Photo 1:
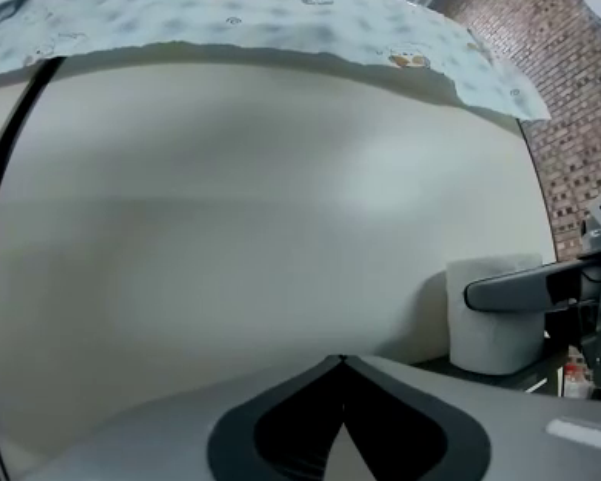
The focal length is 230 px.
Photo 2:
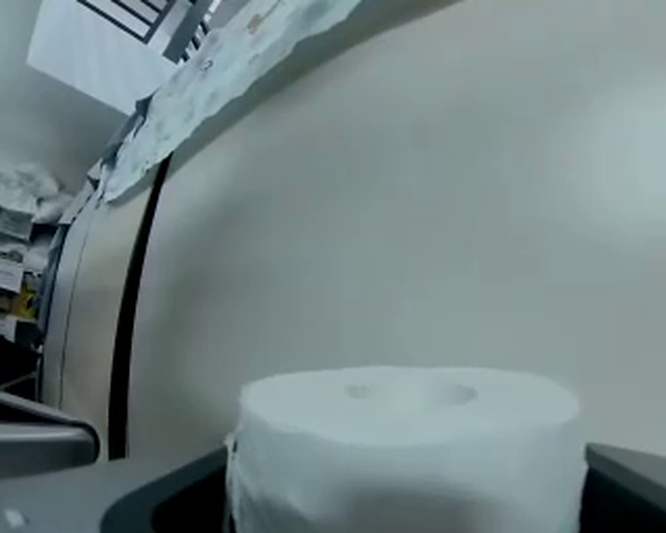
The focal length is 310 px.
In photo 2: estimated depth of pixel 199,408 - 30.0 centimetres
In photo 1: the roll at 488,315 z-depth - 14.3 centimetres
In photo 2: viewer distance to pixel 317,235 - 22.1 centimetres
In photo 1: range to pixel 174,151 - 22.5 centimetres
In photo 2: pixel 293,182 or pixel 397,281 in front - pixel 397,281
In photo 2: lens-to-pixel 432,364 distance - 13.9 centimetres
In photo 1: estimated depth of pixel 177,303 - 19.4 centimetres
